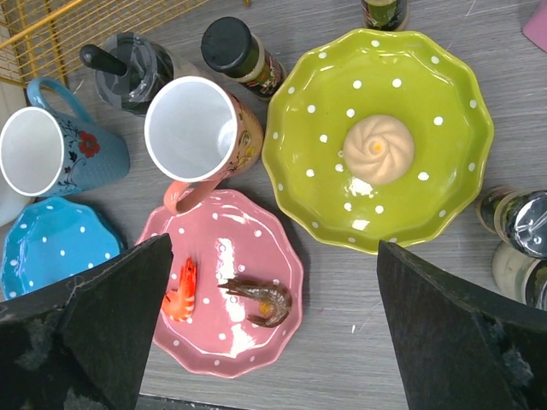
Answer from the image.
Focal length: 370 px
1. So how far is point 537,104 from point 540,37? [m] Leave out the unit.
0.052
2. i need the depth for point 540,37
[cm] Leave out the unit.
28.7
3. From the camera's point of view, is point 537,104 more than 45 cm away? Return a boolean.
False
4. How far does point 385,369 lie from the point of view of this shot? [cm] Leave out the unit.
34.9
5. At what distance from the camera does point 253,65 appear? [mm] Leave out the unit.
289
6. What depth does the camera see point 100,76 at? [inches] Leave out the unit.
12.0
